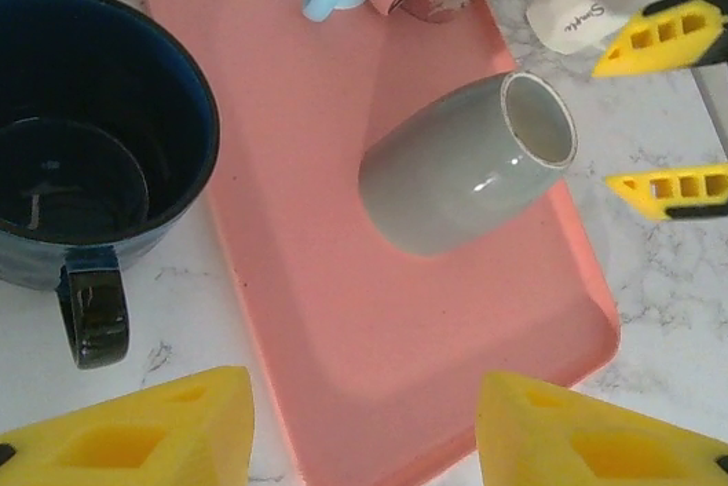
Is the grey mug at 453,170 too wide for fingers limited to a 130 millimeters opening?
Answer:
no
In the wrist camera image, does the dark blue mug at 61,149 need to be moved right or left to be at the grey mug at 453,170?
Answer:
right
